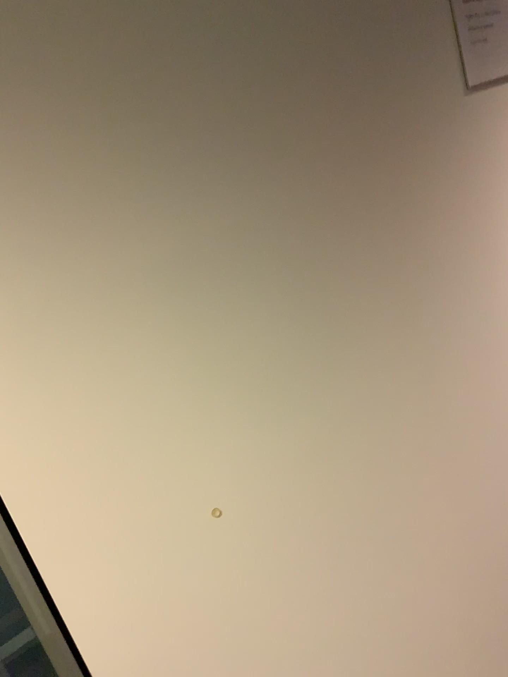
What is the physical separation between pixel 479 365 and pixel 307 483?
48 cm

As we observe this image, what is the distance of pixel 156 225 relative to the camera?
71cm

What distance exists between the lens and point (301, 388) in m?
0.86

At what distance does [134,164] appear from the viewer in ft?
2.26

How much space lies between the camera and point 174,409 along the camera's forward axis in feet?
2.42

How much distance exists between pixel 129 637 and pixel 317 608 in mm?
326

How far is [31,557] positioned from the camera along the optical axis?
2.12 feet

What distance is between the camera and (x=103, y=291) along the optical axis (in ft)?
2.22

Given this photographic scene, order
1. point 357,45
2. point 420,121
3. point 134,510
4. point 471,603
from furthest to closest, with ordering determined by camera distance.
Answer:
point 471,603, point 420,121, point 357,45, point 134,510

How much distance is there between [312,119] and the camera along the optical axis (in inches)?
33.4

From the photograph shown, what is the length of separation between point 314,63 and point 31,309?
553 millimetres

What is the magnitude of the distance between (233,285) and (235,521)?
334mm

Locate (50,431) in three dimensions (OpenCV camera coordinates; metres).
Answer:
(-0.23, 0.11, 0.65)

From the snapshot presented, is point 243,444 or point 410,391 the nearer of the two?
point 243,444

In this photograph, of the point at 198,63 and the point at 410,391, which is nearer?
the point at 198,63

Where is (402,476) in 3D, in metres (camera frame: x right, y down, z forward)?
(0.27, 0.26, 1.01)

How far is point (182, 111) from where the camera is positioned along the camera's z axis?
72 cm

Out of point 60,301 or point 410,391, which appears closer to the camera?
point 60,301

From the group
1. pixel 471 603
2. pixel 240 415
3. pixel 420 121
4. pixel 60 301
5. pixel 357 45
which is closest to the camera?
pixel 60 301

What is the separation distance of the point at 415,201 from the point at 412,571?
0.67 m

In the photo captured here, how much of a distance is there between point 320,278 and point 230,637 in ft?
1.79

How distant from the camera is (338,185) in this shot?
35.0 inches

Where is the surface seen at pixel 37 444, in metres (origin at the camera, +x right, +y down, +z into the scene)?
(-0.24, 0.13, 0.64)
